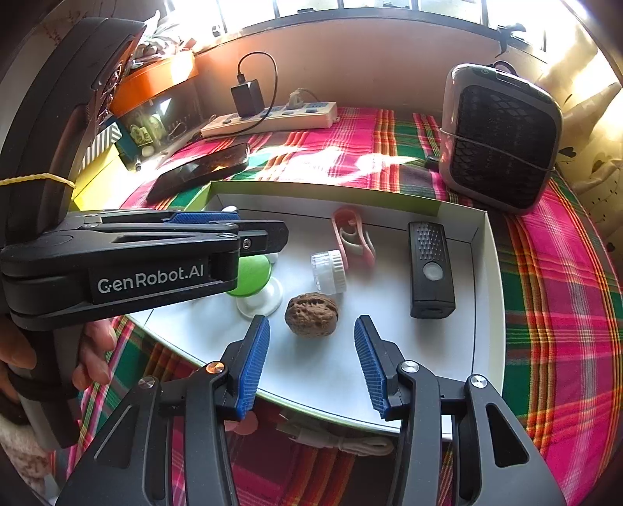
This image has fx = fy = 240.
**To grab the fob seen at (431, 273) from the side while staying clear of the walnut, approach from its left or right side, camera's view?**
right

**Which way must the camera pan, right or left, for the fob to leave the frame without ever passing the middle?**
left

